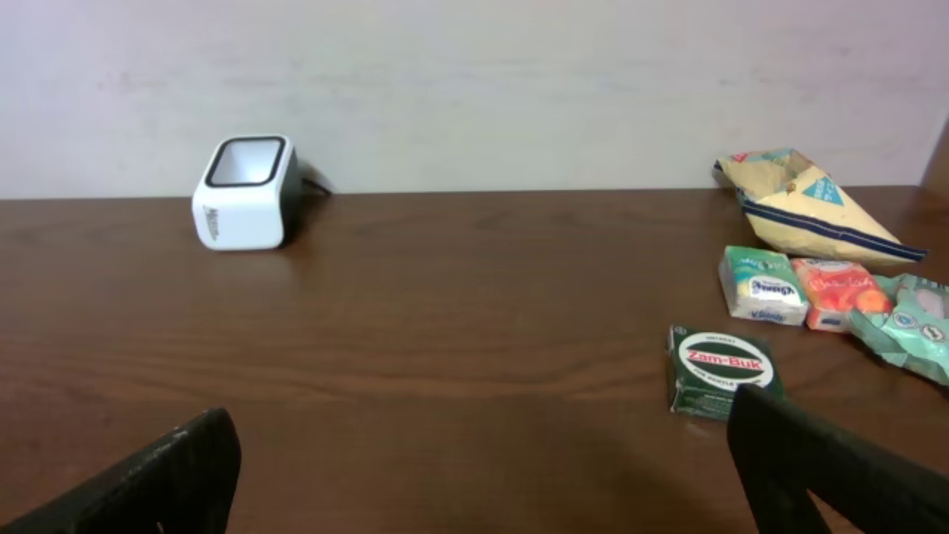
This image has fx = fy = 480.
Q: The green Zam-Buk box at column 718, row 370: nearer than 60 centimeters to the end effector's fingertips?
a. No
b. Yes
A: b
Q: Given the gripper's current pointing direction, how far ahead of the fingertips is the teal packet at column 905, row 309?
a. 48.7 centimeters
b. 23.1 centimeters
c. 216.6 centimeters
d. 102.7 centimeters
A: b
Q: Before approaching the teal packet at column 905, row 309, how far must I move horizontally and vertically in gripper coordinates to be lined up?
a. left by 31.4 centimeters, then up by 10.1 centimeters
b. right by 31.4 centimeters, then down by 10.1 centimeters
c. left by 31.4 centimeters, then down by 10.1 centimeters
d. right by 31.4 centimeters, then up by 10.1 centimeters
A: b
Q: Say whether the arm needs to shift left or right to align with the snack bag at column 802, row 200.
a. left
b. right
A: b
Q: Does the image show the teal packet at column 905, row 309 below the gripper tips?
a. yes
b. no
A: b
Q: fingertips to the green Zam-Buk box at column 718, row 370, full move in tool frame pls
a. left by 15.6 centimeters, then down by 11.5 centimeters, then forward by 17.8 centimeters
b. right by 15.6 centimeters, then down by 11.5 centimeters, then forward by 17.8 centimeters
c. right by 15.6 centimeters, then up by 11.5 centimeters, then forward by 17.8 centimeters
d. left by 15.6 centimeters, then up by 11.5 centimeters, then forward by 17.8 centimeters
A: b
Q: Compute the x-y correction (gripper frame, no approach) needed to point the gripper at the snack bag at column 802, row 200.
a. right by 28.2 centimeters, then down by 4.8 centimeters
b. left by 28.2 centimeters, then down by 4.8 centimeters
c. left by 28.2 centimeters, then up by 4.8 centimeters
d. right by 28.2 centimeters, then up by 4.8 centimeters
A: a
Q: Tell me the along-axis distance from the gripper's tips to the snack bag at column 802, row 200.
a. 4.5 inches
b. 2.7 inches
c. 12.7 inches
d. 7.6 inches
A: c
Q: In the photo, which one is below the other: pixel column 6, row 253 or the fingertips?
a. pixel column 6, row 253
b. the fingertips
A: b
